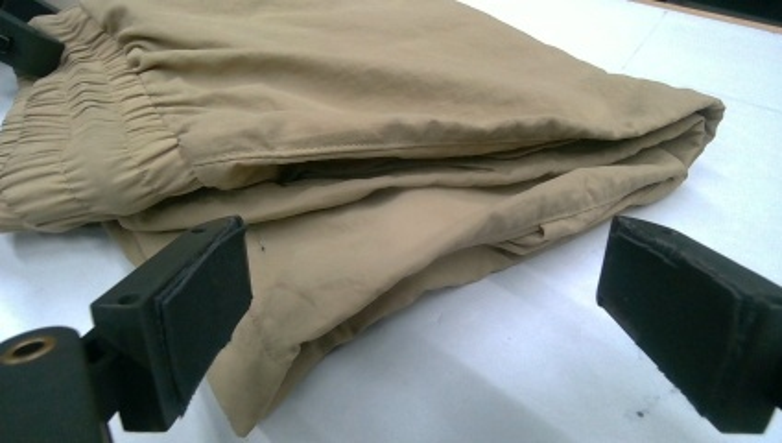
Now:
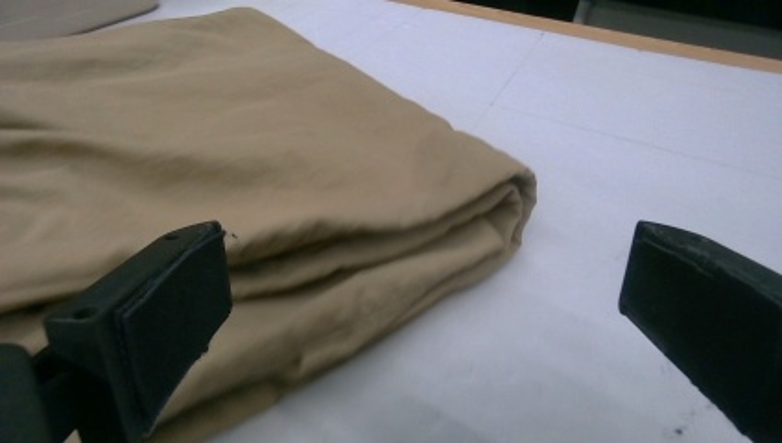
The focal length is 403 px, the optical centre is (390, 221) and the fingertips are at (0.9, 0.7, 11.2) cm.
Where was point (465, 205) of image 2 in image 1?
[663, 128]
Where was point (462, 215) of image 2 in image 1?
[653, 138]
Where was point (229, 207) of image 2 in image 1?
[413, 113]
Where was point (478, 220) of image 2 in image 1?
[660, 147]
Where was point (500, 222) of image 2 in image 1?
[676, 152]
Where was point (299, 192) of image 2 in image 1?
[478, 107]
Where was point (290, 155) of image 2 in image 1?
[465, 76]
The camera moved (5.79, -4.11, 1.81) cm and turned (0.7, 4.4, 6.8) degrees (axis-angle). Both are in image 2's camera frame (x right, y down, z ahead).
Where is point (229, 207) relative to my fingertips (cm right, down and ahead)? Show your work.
Same point in image 1: (413, 113)
Lens distortion: small
Corrected for the turn = (413, 113) rotated by (-0.7, -4.4, -6.8) degrees = (369, 118)
Disparity in x = 369 − 229 = 140 px
Pixels from centre = 369 − 390 = -21 px
Depth = (focal length × move right − pixels from centre × move ahead) / disparity = (403 × 5.79 − (-21) × 1.81) / 140 = (2333.37 − (-38.01)) / 140 = 2371.38 / 140 = 16.9 cm
Right of the camera = (x − centre x) × depth / focal length = (229 − 390) × 16.9 / 403 = -6.8 cm
Down from the camera = (y − centre y) × depth / focal length = (207 − 221) × 16.9 / 403 = -0.6 cm
Offset = (right, down, depth) − fingertips = (-6.8, -0.6, 16.9) − (0.9, 0.7, 11.2) = (-7.7, -1.3, 5.7) cm
Between the fingers? no
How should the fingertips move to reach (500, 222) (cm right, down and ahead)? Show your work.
Same point in image 1: (676, 152)
Lens distortion: small
Corrected for the turn = (676, 152) rotated by (-0.7, -4.4, -6.8) degrees = (622, 130)
Disparity in x = 622 − 500 = 122 px
Pixels from centre = 622 − 390 = 232 px
Depth = (focal length × move right − pixels from centre × move ahead) / disparity = (403 × 5.79 − 232 × 1.81) / 122 = (2333.37 − 419.92) / 122 = 1913.45 / 122 = 15.7 cm
Right of the camera = (x − centre x) × depth / focal length = (500 − 390) × 15.7 / 403 = 4.3 cm
Down from the camera = (y − centre y) × depth / focal length = (222 − 221) × 15.7 / 403 = 0.0 cm
Offset = (right, down, depth) − fingertips = (4.3, 0.0, 15.7) − (0.9, 0.7, 11.2) = (3.4, -0.7, 4.5) cm
Between the fingers? no
